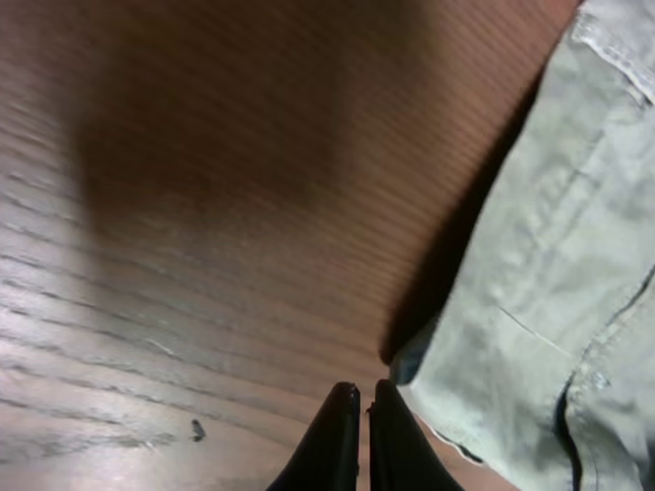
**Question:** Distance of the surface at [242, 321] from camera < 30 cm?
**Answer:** yes

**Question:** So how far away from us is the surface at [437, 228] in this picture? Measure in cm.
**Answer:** 15.8

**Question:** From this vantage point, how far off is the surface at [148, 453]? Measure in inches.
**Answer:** 5.5

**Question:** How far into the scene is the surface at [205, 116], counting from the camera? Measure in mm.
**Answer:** 120

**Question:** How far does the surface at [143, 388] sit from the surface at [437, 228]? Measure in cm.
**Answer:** 10.8

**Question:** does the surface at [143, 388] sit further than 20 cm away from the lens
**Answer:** no

